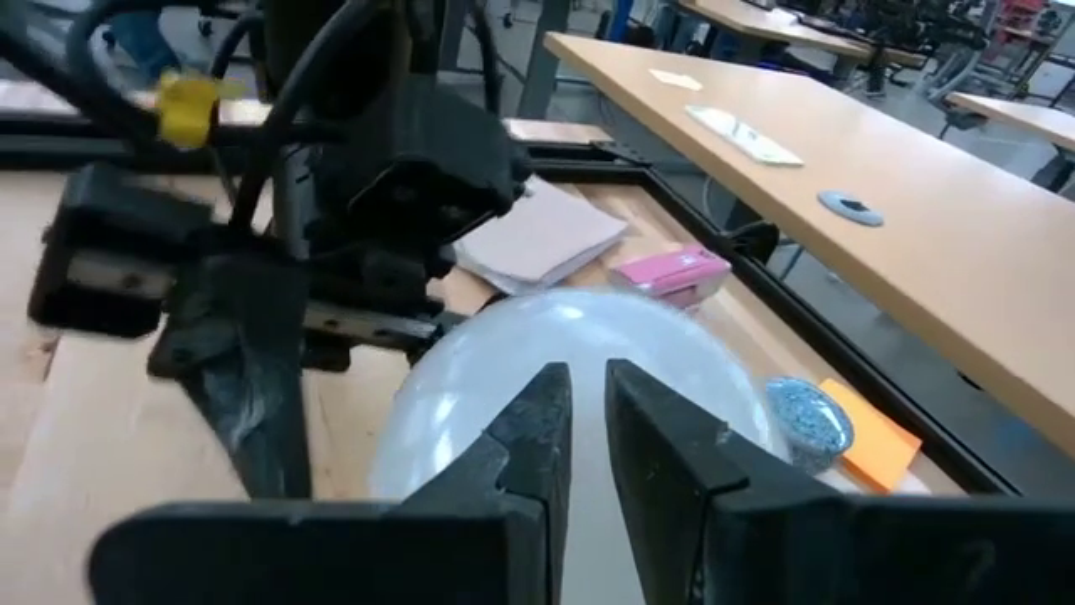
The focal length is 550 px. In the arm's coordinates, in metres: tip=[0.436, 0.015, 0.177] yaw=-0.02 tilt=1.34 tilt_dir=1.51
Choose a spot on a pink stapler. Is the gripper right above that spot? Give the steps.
Pink stapler: at (681, 276)
Going straight down, the gripper lands: below the picture
Offset right in the picture ≈ 0.111 m
Offset up in the picture ≈ 0.247 m
Picture right, in the arm's axes = (cos(yaw), sin(yaw)) = (cos(-0.02), sin(-0.02)) = (1.000, -0.020)
Picture up, in the arm's axes = (-sin(yaw), cos(yaw)) = (0.020, 1.000)
Move = offset right × picture right + offset up × picture up = 0.111 × (1.000, -0.020) + 0.247 × (0.020, 1.000) = (0.116, 0.245) m
Target = tip + move = (0.436, 0.015) + (0.116, 0.245) = (0.552, 0.260) m
Distance to move = √(0.116² + 0.245²) = 0.271 m
Lined up (within 0.02 m)? 0.271 ≥ 0.02, so no
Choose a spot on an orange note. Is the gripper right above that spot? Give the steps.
Orange note: at (879, 456)
Going straight down, the gripper lands: below the picture
Offset right in the picture ≈ 0.257 m
Offset up in the picture ≈ 0.170 m
Picture right, in the arm's axes = (cos(yaw), sin(yaw)) = (cos(-0.02), sin(-0.02)) = (1.000, -0.020)
Picture up, in the arm's axes = (-sin(yaw), cos(yaw)) = (0.020, 1.000)
Move = offset right × picture right + offset up × picture up = 0.257 × (1.000, -0.020) + 0.170 × (0.020, 1.000) = (0.260, 0.165) m
Target = tip + move = (0.436, 0.015) + (0.260, 0.165) = (0.696, 0.180) m
Distance to move = √(0.260² + 0.165²) = 0.308 m
Lined up (within 0.02 m)? 0.308 ≥ 0.02, so no
